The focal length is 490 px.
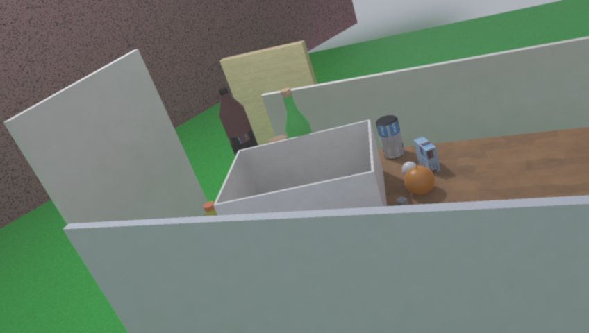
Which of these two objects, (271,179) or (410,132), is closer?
(271,179)

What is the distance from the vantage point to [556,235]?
2.245 feet

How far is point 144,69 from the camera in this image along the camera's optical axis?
170.5cm

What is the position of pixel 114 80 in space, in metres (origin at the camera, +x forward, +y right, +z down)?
(1.577, -0.583, -0.281)

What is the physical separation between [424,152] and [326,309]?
1.910 feet

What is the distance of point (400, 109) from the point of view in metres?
1.79

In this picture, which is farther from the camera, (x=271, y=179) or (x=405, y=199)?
(x=271, y=179)

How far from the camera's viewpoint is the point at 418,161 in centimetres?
141.2

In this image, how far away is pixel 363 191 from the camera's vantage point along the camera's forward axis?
3.706 feet

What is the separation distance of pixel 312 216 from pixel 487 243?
277 mm

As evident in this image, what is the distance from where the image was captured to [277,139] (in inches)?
61.78

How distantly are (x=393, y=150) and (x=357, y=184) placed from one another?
14.92 inches

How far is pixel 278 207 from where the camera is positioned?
3.856 feet

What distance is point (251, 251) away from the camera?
0.91m

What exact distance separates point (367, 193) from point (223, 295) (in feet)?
1.30

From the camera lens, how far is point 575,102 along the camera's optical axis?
157.4cm

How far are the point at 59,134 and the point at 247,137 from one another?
1.846 ft

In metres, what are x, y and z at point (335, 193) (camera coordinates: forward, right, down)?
(1.139, 0.097, 0.063)

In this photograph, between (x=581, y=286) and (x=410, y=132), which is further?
(x=410, y=132)

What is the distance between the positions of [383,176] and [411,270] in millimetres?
595

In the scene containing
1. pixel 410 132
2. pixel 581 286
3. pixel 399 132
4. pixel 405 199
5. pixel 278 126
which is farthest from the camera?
pixel 278 126

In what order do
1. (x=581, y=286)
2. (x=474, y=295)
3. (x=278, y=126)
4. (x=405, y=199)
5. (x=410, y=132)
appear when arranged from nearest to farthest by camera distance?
1. (x=581, y=286)
2. (x=474, y=295)
3. (x=405, y=199)
4. (x=410, y=132)
5. (x=278, y=126)

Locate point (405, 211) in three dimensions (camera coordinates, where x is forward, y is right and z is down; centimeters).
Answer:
(75.1, 17.2, 7.0)
